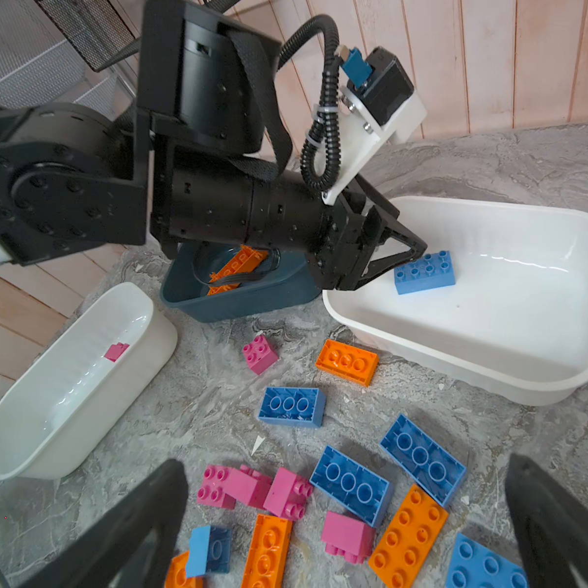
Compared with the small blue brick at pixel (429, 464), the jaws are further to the left in the image.
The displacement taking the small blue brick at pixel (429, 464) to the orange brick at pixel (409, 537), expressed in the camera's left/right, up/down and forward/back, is 19 mm to the left, 44 mm down and 16 mm back.
